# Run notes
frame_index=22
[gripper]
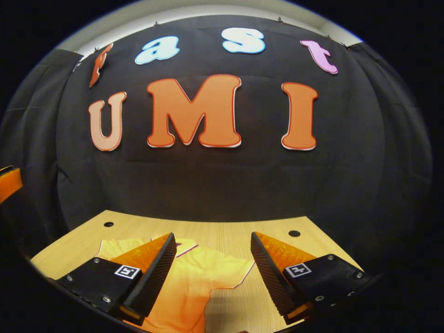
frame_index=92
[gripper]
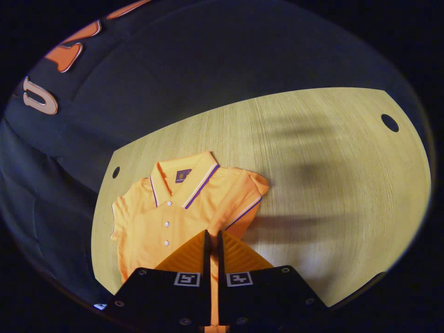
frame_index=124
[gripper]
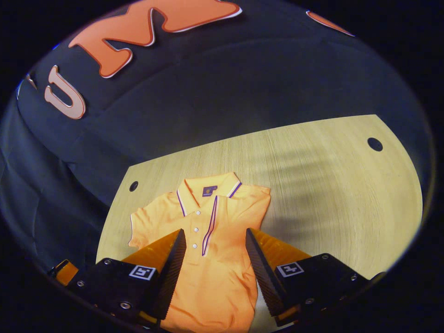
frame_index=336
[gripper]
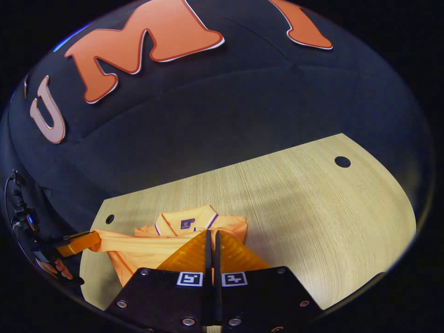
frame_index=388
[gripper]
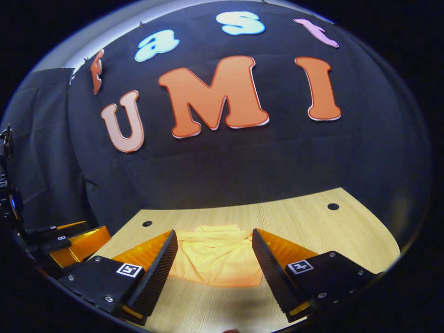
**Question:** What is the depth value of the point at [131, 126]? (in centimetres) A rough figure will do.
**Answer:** 55 centimeters.

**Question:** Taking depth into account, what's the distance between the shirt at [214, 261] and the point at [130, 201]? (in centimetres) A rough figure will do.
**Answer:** About 59 centimeters.

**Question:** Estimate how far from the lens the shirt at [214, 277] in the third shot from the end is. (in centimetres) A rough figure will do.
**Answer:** About 21 centimeters.

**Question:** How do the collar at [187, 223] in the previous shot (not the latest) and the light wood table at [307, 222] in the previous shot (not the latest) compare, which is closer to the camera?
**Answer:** Closer: the light wood table

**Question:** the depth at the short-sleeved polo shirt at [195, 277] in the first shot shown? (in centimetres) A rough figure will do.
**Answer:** Depth: 28 centimeters.

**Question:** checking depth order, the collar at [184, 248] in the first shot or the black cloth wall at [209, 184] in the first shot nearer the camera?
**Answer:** The collar is nearer.

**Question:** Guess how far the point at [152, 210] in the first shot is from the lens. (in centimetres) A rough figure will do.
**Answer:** That's 62 centimeters.

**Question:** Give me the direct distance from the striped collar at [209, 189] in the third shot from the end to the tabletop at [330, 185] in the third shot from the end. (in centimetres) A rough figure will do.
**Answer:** Roughly 29 centimeters.

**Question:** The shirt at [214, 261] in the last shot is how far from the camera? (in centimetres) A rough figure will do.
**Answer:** The shirt at [214, 261] in the last shot sits about 34 centimeters away.

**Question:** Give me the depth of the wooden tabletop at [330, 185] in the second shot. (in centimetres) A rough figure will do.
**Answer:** About 17 centimeters from the camera.

